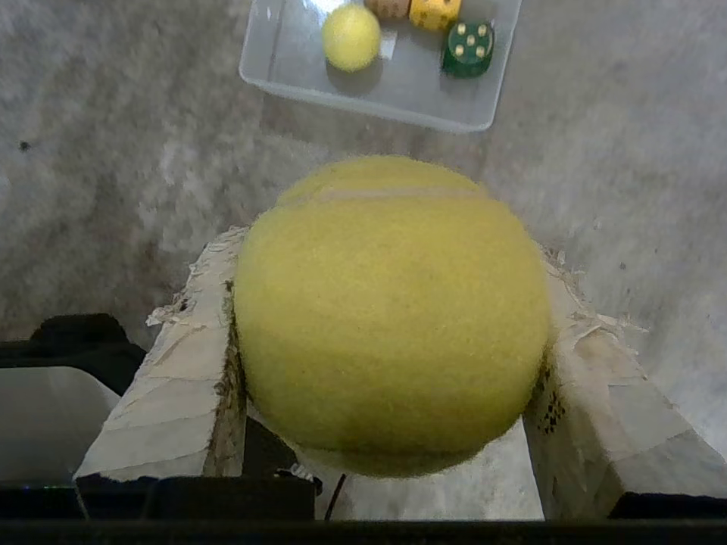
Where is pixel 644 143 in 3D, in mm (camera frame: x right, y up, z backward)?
(322, 149, -576)

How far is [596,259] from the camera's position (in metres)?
0.587

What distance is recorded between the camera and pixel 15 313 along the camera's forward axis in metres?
0.594

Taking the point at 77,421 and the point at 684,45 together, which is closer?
the point at 77,421

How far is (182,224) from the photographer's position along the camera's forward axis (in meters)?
0.583

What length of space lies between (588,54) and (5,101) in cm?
69.9

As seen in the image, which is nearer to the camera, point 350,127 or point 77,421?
point 77,421

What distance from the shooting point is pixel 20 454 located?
0.352 m

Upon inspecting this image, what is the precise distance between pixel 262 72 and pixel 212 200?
16.1 cm

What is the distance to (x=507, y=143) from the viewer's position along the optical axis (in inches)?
22.61

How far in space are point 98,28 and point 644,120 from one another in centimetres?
65.1

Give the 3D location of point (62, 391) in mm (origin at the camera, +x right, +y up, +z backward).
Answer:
(-224, -89, -345)

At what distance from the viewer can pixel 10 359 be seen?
13.54 inches

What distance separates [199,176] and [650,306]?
0.563 metres

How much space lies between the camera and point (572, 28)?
563 mm

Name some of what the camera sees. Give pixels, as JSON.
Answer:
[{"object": "tennis ball", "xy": [391, 314]}]

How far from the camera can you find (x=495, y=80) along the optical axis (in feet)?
1.664

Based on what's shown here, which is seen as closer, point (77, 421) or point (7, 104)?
point (77, 421)
